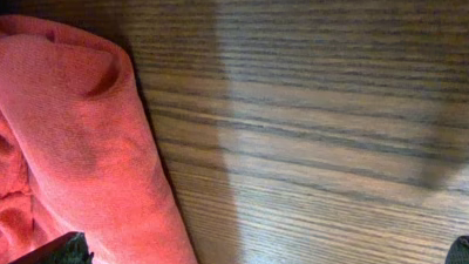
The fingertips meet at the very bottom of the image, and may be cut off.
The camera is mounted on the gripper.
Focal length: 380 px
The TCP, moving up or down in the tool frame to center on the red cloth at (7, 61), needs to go 38mm up.
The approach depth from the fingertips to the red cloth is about 39mm.
